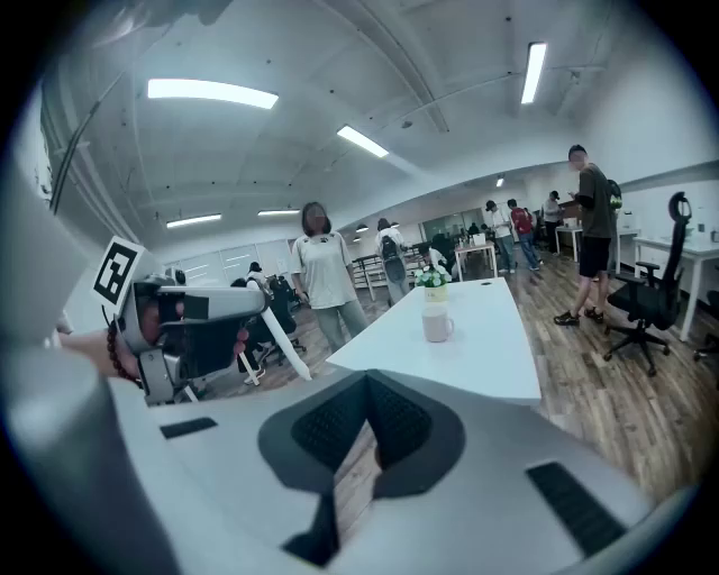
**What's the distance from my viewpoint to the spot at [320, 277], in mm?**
1362

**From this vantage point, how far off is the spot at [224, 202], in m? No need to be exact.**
3.62

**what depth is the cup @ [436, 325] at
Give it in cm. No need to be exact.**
49

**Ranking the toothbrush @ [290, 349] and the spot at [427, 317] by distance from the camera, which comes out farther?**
spot at [427, 317]

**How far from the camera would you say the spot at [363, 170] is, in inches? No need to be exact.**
152

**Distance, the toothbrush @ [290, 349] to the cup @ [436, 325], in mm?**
445

